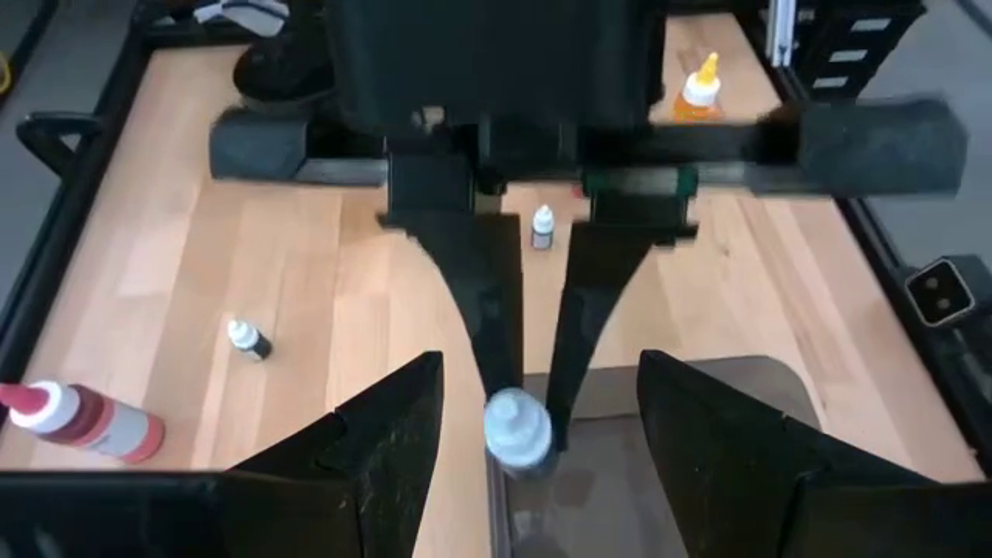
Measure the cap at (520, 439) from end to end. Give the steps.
Actual span ≈ 2.3 cm
Edge pixels: (511, 387), (527, 472)
Span in the image = √((527 − 511)² + (472 − 387)²) = 86 px
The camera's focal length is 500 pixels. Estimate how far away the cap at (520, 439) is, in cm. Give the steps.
Distance = focal length × actual span / span in the image = 500 × 2.3 / 86 = 13.4 cm
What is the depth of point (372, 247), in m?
0.455
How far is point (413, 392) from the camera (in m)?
0.079
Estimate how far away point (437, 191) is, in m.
0.132
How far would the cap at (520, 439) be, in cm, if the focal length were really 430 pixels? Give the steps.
Distance = focal length × actual span / span in the image = 430 × 2.3 / 86 = 11.5 cm
